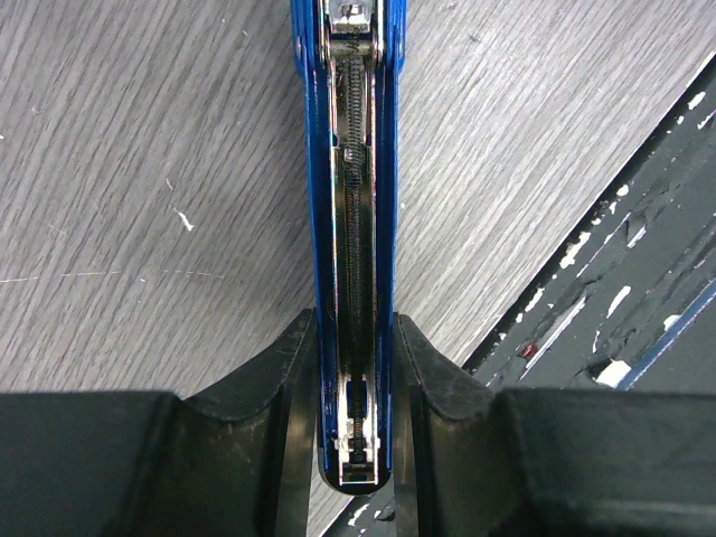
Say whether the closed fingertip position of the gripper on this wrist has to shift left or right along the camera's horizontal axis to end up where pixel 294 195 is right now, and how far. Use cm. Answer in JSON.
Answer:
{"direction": "left", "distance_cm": 1.8}

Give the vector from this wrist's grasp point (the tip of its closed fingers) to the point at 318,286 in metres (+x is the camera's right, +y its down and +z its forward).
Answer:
(-0.009, -0.012, -0.023)

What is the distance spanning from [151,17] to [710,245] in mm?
209

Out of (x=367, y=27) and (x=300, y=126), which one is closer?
(x=367, y=27)

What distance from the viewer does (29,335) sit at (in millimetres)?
149

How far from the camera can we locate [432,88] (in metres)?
0.137

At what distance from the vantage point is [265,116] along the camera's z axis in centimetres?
13.4

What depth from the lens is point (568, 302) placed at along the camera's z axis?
16.8 cm

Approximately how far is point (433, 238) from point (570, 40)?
0.076 metres

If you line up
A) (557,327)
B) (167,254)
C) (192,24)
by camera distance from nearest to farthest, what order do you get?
1. (192,24)
2. (167,254)
3. (557,327)

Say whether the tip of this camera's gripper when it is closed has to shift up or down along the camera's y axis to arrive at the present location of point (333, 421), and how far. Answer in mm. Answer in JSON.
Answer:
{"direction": "down", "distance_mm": 31}

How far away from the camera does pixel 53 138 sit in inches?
5.11

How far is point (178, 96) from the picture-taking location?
130 millimetres

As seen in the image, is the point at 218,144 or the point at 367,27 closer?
the point at 367,27

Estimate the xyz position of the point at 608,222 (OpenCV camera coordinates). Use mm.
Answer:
(91, -18, 158)

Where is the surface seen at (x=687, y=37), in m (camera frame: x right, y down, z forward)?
(0.106, -0.075, 0.140)

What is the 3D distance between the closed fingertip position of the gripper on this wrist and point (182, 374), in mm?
67

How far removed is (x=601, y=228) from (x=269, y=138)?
0.399 feet

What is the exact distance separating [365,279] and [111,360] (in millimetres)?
100

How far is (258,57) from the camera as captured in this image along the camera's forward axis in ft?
0.423

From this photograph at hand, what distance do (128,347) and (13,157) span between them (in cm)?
7.0

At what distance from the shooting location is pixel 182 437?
39 mm

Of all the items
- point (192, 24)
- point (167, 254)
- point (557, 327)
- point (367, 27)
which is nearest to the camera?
point (367, 27)

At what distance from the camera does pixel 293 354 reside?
0.334 ft

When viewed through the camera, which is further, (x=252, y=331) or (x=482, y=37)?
(x=252, y=331)

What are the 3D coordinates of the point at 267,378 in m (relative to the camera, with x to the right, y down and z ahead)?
(-0.018, 0.022, 0.087)

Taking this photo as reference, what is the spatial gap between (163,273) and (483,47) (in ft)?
0.415
